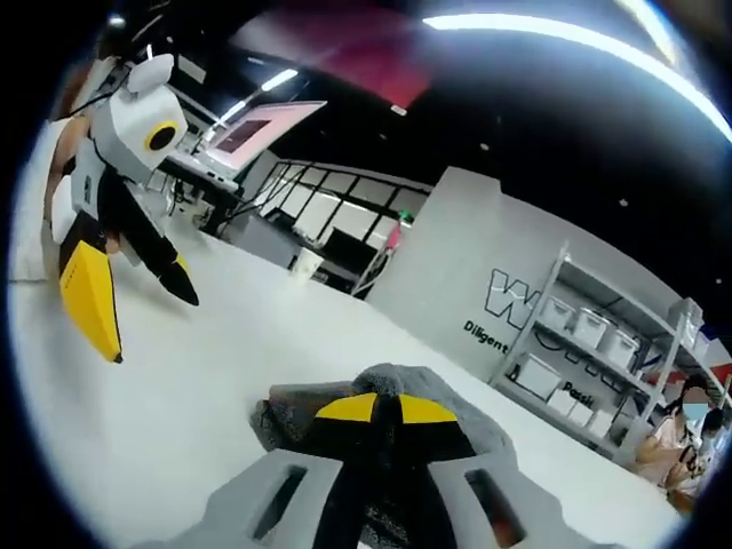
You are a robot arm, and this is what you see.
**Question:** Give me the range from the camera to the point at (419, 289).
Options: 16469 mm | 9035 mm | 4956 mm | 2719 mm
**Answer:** 2719 mm

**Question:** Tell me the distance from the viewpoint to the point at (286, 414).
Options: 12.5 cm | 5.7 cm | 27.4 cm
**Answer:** 12.5 cm

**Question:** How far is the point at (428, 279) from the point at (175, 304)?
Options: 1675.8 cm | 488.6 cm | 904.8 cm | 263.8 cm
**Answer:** 263.8 cm

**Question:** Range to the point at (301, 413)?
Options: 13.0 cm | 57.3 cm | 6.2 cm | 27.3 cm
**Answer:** 13.0 cm

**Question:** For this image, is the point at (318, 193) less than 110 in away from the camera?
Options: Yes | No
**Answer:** No

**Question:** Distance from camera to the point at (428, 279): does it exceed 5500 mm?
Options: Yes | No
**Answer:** No

